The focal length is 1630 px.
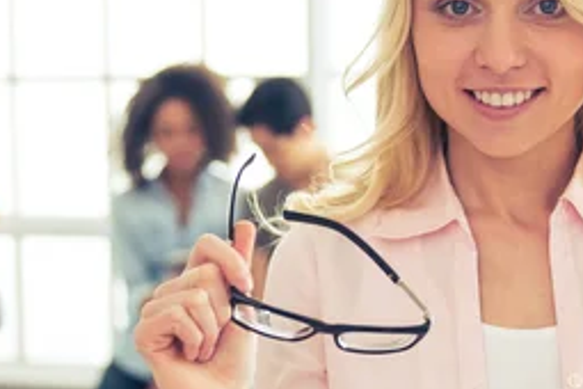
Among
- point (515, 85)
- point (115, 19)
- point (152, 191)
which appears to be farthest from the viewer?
point (115, 19)

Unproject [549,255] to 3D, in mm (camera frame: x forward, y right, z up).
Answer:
(1321, 204, -49)

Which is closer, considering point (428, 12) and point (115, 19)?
point (428, 12)

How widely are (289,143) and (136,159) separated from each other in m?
0.40

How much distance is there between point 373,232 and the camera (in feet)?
4.39

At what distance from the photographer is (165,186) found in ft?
12.9

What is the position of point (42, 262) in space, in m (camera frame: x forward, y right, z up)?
(4.73, -0.73, -0.20)

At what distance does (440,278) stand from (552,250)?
0.09 meters

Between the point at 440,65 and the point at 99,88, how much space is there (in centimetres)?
346

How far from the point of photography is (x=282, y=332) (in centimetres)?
130

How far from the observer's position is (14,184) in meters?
4.76

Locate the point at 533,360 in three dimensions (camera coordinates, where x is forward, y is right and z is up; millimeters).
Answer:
(1289, 188, -129)

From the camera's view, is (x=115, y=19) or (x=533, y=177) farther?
(x=115, y=19)

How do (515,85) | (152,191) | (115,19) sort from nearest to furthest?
(515,85) → (152,191) → (115,19)

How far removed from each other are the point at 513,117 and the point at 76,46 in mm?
3519

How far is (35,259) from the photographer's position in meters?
4.73

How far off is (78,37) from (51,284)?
72cm

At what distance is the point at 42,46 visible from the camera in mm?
4721

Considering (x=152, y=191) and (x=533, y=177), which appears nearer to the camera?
(x=533, y=177)

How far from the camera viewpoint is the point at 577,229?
132 cm

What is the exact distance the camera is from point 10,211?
4.74m

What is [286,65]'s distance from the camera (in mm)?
4498

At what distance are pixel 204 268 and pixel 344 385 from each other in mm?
160
